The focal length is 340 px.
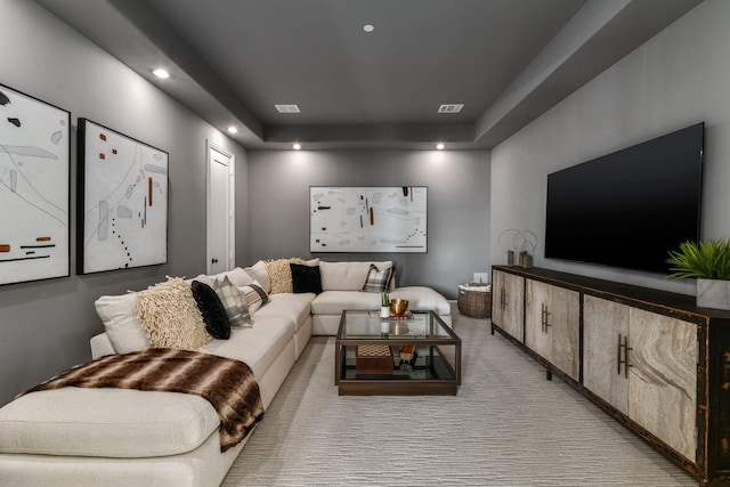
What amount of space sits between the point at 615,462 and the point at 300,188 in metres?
4.83

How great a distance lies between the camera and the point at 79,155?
2.24m

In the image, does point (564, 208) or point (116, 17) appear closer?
point (116, 17)

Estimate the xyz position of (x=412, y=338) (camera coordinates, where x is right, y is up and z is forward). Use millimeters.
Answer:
(370, -739, 2648)

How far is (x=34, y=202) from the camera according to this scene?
1.94 metres

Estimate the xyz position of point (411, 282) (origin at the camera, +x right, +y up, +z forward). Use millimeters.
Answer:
(745, -626, 5473)

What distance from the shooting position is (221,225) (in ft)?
14.8

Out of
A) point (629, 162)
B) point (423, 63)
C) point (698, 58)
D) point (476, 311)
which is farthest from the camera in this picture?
point (476, 311)

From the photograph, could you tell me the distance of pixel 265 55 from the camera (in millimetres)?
3115

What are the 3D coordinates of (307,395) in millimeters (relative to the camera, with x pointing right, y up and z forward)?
(-441, -1161, 2596)

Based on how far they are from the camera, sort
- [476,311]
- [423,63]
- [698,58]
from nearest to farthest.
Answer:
[698,58]
[423,63]
[476,311]

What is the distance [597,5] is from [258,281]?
12.9 ft

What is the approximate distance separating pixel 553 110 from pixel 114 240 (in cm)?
427

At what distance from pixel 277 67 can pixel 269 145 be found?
6.42 feet

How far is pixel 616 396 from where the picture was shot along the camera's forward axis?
82.7 inches

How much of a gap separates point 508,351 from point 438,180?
290cm

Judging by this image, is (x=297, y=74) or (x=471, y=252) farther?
(x=471, y=252)

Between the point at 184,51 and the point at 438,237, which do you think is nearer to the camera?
the point at 184,51

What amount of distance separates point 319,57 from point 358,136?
192 centimetres

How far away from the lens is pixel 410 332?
283cm

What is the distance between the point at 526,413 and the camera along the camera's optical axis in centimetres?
234

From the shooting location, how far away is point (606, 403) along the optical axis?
218cm

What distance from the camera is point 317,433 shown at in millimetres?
2100
